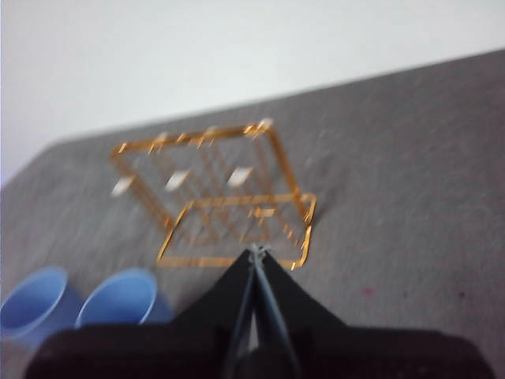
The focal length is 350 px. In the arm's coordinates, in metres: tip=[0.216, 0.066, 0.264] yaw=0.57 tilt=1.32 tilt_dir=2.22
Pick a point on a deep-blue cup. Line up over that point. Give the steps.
Deep-blue cup: pixel (35, 307)
Where the gripper would land: below the image
Error right in the image ≈ -0.335 m
Error up in the image ≈ 0.170 m
Image right, in the arm's axes = (cos(yaw), sin(yaw)) = (cos(0.57), sin(0.57)) = (0.842, 0.540)
Image up, in the arm's axes = (-sin(yaw), cos(yaw)) = (-0.540, 0.842)
Move = error right × image right + error up × image up = -0.335 × (0.842, 0.540) + 0.170 × (-0.540, 0.842) = (-0.374, -0.038) m
New position = tip + move = (0.216, 0.066) + (-0.374, -0.038) = (-0.158, 0.028) m
Distance to move = √((-0.374)² + (-0.038)²) = 0.376 m
Already lined up (within 0.02 m)? 0.376 ≥ 0.02, so no
